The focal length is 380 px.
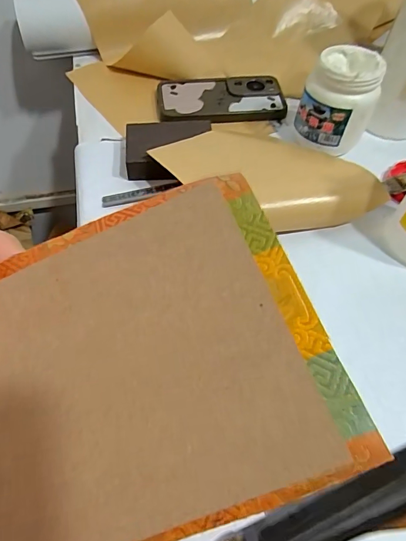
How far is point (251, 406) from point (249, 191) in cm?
9.8

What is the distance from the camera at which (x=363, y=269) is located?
0.374 meters

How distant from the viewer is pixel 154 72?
1.821 feet

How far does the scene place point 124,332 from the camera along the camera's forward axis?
15.7cm

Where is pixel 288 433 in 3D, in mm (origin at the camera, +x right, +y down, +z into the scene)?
(29, 56, 129)

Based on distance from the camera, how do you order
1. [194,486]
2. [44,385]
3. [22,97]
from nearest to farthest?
[194,486] → [44,385] → [22,97]

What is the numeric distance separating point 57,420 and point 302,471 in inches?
3.76

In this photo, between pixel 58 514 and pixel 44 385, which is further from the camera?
pixel 44 385

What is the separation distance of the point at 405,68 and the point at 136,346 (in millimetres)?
432

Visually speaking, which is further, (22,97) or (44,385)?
(22,97)

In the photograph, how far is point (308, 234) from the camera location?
390 mm

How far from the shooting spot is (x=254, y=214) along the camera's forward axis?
178mm

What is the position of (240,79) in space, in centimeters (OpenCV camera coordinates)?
(4.9, -25.4, 52.1)

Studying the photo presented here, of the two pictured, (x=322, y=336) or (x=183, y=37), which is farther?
(x=183, y=37)

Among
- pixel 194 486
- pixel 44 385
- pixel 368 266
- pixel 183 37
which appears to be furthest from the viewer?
pixel 183 37

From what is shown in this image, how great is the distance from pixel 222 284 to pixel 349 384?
6.0cm

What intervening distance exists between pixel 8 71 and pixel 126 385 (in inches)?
26.86

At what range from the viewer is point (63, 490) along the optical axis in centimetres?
13.9

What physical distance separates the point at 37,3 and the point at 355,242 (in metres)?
0.543

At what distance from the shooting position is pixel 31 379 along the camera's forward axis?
16.0cm

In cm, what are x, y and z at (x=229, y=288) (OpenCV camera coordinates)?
(1.0, 0.7, 15.3)

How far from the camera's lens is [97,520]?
0.134 meters

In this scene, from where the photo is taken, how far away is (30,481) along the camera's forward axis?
0.468 feet
